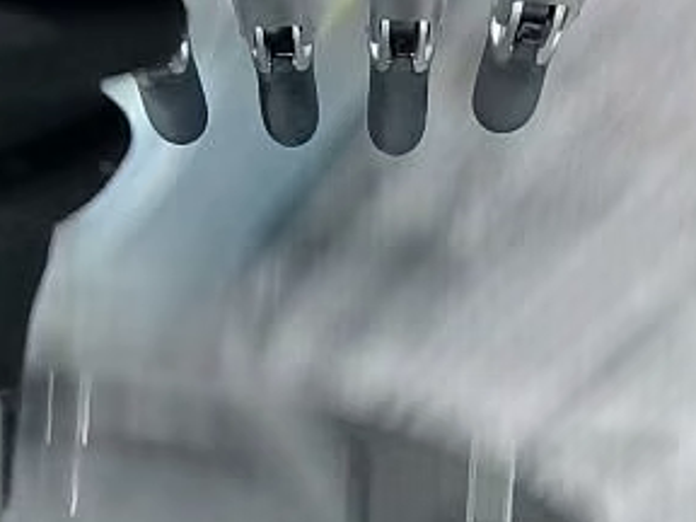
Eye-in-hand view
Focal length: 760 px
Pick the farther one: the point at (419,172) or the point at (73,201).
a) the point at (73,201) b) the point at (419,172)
b)

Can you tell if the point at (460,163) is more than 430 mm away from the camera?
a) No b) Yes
b)

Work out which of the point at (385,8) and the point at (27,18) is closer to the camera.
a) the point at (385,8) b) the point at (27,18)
b)

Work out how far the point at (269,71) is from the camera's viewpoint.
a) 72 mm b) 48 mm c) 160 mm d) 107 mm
c)

